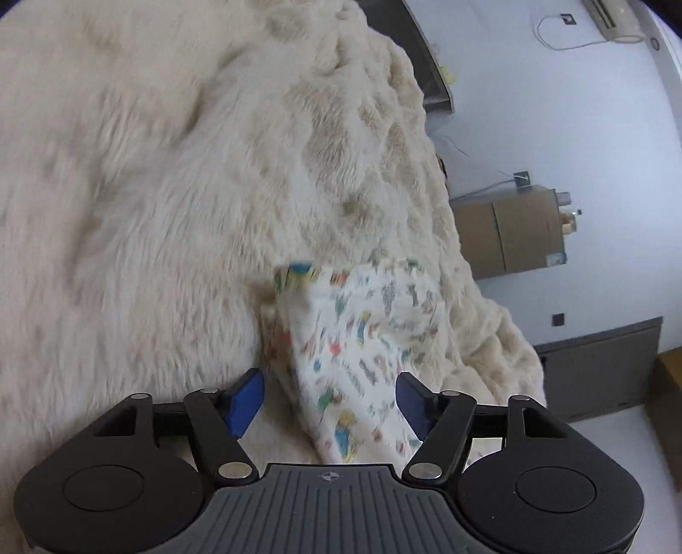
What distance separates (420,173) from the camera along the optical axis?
589mm

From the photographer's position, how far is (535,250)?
52.31 inches

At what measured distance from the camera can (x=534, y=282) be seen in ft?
5.664

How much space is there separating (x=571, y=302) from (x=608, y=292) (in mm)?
298

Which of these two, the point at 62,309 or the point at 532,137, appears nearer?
the point at 62,309

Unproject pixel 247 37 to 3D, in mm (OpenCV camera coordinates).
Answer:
(-57, -177, 155)

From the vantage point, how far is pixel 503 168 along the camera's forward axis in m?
1.545

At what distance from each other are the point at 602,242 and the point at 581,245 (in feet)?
0.549

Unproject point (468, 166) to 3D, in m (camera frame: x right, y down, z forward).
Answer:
(0.787, -0.776, 1.619)

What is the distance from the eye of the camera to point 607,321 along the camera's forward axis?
1587 millimetres

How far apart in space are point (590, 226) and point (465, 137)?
37.39 inches

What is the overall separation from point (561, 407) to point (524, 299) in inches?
39.46

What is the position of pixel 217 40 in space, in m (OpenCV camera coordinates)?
(-0.067, -0.151, 0.131)

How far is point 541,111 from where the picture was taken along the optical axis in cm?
130.7

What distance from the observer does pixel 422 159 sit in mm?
648

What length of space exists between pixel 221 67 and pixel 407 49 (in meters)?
1.647

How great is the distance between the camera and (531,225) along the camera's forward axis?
128.8 centimetres

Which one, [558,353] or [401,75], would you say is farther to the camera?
[558,353]

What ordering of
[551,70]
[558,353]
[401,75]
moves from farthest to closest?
[558,353]
[551,70]
[401,75]

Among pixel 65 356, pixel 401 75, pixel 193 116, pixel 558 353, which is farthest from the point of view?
pixel 558 353

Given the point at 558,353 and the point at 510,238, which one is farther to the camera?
the point at 558,353

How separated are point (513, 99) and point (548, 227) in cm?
81.0

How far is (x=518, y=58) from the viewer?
121.6cm
